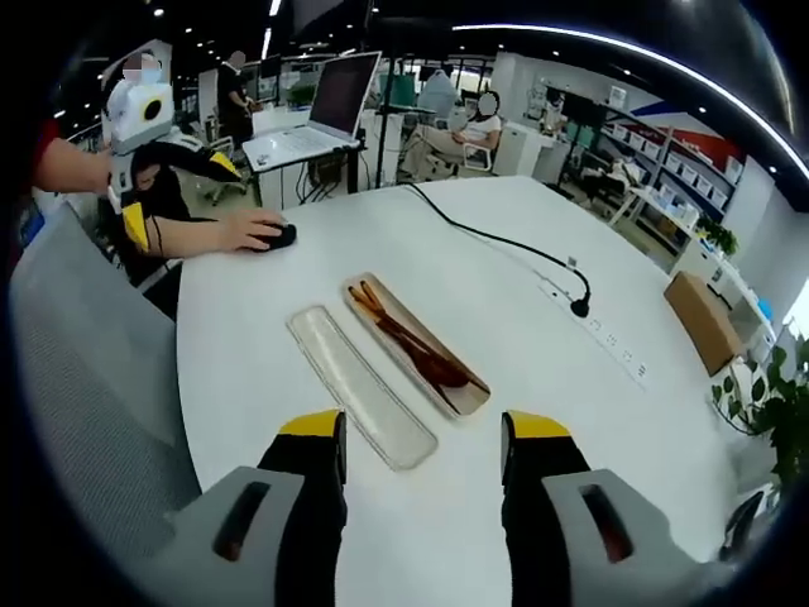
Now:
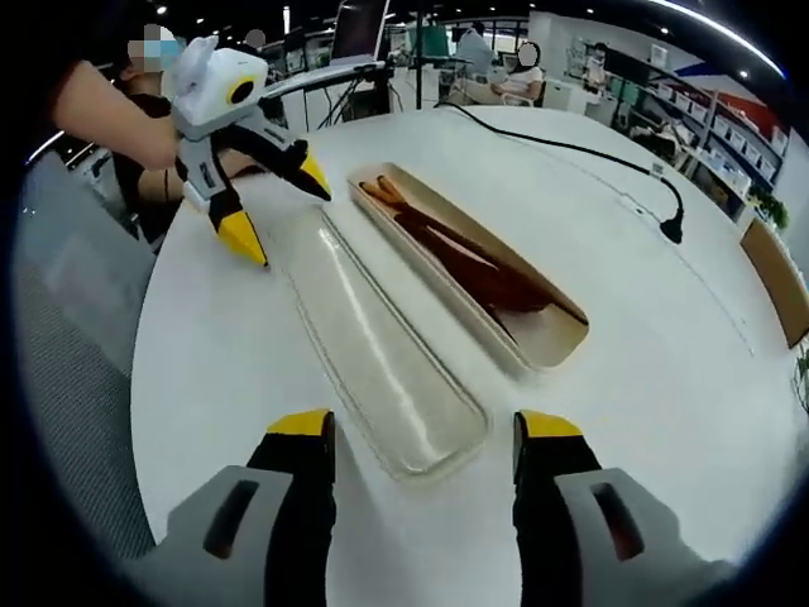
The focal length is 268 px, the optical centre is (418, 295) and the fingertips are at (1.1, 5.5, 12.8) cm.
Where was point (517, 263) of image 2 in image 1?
[453, 360]
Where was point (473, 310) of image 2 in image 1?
[427, 386]
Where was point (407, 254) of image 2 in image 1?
[385, 346]
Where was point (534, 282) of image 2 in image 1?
[460, 370]
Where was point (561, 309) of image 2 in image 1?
[475, 385]
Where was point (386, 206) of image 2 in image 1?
[370, 312]
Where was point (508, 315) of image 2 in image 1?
[446, 388]
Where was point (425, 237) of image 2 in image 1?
[399, 339]
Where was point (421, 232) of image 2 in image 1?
[397, 336]
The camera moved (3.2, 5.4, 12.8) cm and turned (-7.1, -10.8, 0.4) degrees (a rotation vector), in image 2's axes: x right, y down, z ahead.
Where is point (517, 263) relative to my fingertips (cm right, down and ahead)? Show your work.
Same point in image 1: (453, 360)
Lens distortion: small
Corrected for the turn = (453, 360) rotated by (7.1, 10.8, -0.4) degrees = (505, 327)
Disparity in y = 327 - 263 = 64 px
Pixels from centre = 327 - 295 = 32 px
Depth = (focal length · move down - pixels from centre · move ahead) / disparity = (268 · 5.4 - 32 · 12.8) / 64 = (1447.2 - 409.6) / 64 = 1037.6 / 64 = 16.2 cm
Right of the camera ≈ 6.3 cm
Down from the camera ≈ -2.1 cm
From the fingertips = (right, down, depth) - fingertips = (6.3, -2.1, 16.2) - (1.1, 5.5, 12.8) = (5.2, -7.6, 3.4) cm
Between the fingers? no
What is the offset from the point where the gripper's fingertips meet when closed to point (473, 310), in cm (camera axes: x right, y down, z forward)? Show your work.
Same point in image 1: (427, 386)
Lens distortion: too large to triangulate
Estimated depth ≈ 14.5 cm
Right of the camera = (x - centre x) · depth / focal length = (473 - 418) · 14.5 / 268 = 3.0 cm
Down from the camera = (y - centre y) · depth / focal length = (310 - 295) · 14.5 / 268 = 0.8 cm
From the fingertips = (right, down, depth) - fingertips = (3.0, 0.8, 14.5) - (1.1, 5.5, 12.8) = (1.9, -4.7, 1.7) cm
Between the fingers? no
